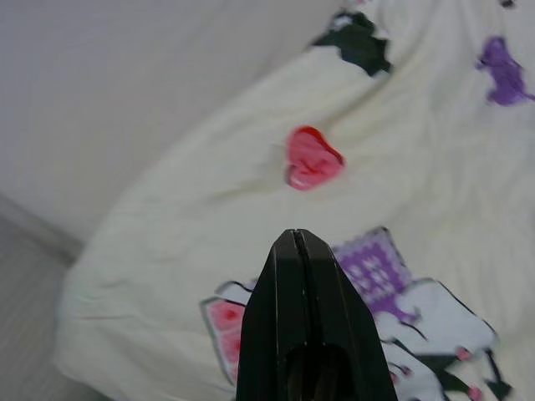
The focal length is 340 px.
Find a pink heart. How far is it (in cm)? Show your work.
Pixel: (312, 157)
Opposite edges: (287, 139), (326, 182)
Size in the image = sqrt((326 - 287)^2 + (182 - 139)^2) = 58 px
True size: about 6.2 cm
Depth = focal length * true size / size in the image = 340 * 6.2 / 58 = 36.3 cm
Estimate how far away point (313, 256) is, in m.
0.087
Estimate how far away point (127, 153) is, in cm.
43.4
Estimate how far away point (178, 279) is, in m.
0.313
